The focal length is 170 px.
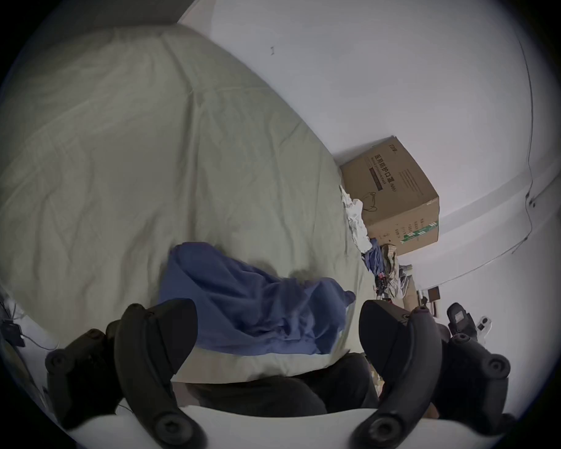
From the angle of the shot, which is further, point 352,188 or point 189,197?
point 352,188

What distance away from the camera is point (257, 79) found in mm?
697

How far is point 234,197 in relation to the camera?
0.31 metres

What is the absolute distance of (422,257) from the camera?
6.733 feet

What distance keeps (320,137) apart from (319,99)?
277 mm

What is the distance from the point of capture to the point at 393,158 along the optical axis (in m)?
0.91

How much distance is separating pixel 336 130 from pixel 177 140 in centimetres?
106.9

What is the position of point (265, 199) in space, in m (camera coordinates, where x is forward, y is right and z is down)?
(0.374, -0.032, -0.054)

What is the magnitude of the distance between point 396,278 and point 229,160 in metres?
1.15

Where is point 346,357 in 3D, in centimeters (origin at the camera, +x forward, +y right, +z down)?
(36.9, 18.2, 36.9)

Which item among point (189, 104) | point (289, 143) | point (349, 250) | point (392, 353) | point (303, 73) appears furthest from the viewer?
point (303, 73)

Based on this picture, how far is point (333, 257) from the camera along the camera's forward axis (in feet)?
1.75

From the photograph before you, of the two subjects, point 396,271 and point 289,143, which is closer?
point 289,143

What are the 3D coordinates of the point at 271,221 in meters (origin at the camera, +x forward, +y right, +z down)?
(0.362, -0.018, -0.006)

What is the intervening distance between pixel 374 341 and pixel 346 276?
1.763 ft

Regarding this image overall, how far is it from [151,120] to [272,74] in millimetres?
887

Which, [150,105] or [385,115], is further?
[385,115]

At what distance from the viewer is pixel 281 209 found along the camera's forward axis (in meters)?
0.41

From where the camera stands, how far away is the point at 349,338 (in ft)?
1.46

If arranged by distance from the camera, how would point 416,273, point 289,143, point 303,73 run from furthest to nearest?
point 416,273
point 303,73
point 289,143

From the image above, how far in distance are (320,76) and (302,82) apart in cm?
11.4

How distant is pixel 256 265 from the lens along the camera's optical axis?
0.945 ft

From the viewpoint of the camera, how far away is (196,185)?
25.1 cm
